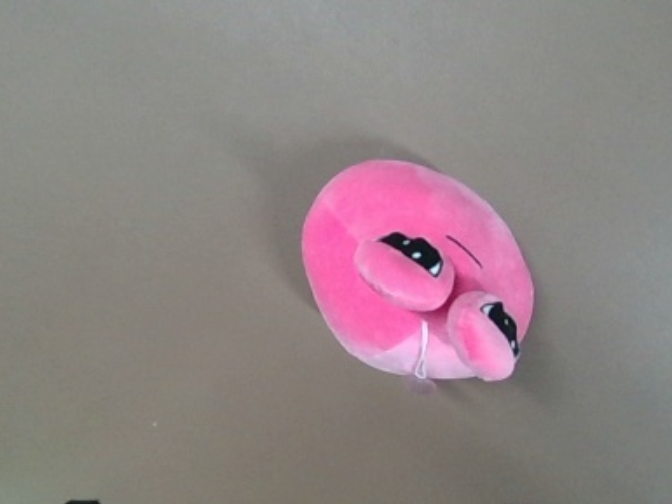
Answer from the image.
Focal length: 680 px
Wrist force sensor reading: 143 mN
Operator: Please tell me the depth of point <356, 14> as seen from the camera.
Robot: 22.2 in
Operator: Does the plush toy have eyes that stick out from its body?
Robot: Yes, its two eyes bulge out from its body.
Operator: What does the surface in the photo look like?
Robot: It is a plain, flat, brownish-grey surface.
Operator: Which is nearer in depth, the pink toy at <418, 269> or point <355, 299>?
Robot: the pink toy at <418, 269>
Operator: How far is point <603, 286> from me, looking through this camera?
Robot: 22.6 in
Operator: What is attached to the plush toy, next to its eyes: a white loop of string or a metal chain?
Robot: A white loop of string
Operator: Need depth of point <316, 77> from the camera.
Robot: 22.6 in
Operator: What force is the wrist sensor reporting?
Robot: 143 mN
